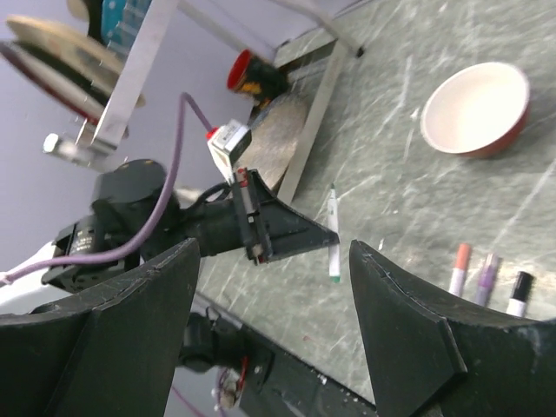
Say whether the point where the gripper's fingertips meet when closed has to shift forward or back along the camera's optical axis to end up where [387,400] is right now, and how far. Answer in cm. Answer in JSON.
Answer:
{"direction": "back", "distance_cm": 5.5}

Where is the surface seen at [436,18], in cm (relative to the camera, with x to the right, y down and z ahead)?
(25.5, -31.5, 56.6)

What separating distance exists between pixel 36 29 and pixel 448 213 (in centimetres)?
58.2

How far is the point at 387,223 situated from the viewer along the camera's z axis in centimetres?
50.5

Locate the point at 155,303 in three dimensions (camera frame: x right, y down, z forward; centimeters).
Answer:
(-3.8, 2.9, 10.0)

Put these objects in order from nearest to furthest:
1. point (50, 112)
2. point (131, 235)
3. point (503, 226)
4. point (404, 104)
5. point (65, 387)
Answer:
point (65, 387) < point (131, 235) < point (503, 226) < point (404, 104) < point (50, 112)

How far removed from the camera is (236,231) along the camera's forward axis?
35.6 cm

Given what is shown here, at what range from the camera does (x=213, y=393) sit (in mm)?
668

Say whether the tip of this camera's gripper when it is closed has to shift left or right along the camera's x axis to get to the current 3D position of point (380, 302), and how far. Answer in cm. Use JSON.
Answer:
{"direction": "right", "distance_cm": 3.3}

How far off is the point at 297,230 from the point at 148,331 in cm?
28.1

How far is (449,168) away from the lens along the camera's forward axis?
1.510 feet

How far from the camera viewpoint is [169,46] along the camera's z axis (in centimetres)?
82.3

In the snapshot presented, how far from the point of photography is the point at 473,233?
1.340 feet

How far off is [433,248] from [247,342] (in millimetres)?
387

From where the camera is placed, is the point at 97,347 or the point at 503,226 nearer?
the point at 97,347

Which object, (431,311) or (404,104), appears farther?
(404,104)

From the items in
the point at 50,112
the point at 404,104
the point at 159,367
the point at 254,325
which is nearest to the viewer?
the point at 159,367

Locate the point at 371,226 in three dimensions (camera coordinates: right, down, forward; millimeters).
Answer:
(133, 30, 525)

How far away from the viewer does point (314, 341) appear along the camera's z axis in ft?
1.749

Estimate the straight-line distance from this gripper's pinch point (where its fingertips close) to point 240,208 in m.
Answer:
0.204

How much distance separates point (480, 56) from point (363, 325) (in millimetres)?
507

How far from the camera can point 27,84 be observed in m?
0.672

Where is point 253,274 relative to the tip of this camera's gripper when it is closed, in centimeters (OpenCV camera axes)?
(-6.0, 12.3, 55.9)

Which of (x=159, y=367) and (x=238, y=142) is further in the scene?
(x=238, y=142)

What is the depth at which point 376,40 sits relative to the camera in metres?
0.662

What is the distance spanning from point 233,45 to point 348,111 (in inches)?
13.30

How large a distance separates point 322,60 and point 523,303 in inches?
22.17
